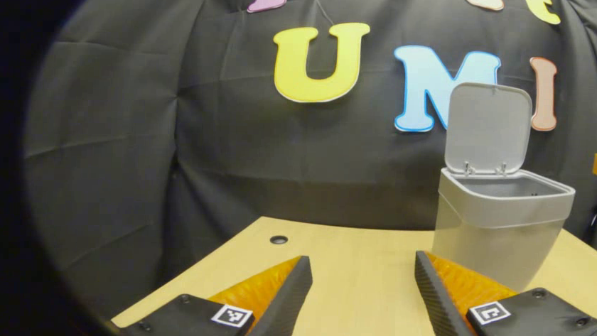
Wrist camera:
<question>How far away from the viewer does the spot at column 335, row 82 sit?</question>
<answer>26.6 in</answer>
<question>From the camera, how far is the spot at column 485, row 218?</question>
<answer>8.3 in</answer>
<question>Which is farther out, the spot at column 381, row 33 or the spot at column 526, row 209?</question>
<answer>the spot at column 381, row 33</answer>
